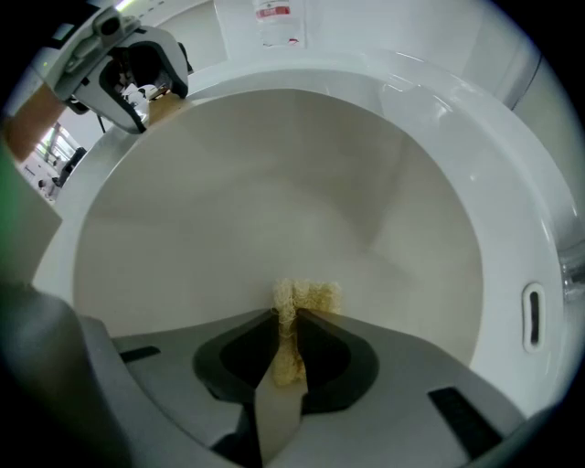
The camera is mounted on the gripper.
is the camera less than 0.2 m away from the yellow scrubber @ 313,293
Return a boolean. true
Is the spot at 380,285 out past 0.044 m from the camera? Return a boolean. true
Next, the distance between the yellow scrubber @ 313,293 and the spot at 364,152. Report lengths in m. 0.142
